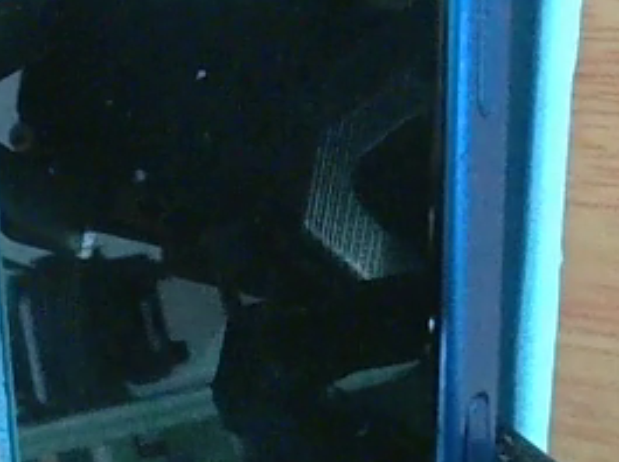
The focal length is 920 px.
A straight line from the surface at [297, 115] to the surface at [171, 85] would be 16 millimeters long.
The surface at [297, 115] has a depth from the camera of 92 millimeters.
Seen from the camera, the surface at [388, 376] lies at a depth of 93 millimeters.
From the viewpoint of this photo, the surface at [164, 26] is 97 millimeters away.
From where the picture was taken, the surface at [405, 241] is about 89 millimeters away.
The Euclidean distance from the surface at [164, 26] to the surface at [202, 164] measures 16 millimeters.
